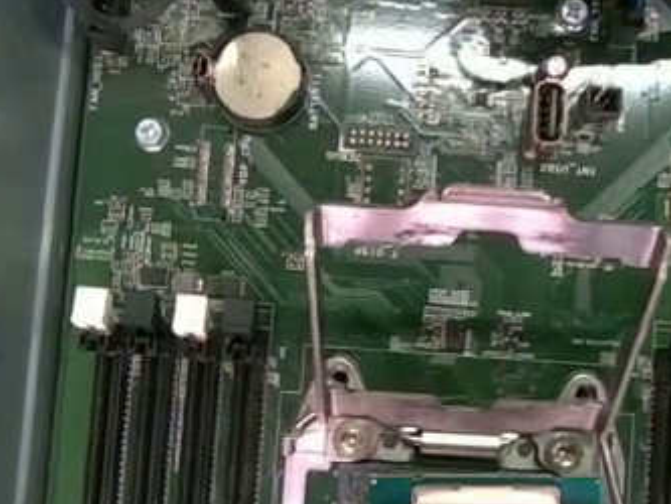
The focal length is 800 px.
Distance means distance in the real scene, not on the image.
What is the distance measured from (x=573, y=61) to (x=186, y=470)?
0.419ft

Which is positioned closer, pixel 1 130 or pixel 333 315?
pixel 1 130

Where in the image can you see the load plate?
(482,232)

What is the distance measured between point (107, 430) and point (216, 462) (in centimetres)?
2.5

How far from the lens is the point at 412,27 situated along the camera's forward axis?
18.6 cm

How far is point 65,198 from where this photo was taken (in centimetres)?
18.8

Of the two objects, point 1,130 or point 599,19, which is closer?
point 1,130

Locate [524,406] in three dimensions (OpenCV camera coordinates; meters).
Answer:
(0.042, 0.035, 0.175)

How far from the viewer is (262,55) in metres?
0.183

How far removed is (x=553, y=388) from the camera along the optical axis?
0.580 ft

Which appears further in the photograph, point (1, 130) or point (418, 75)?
point (418, 75)

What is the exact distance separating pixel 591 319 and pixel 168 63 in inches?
4.48

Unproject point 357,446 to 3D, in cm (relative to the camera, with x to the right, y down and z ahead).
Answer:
(0.5, 4.2, 17.4)

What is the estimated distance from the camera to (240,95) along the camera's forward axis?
0.182 meters

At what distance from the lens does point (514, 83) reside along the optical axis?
0.183 m

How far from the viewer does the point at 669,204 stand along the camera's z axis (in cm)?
17.7

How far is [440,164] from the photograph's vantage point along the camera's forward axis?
0.601 feet

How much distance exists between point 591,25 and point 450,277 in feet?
0.223
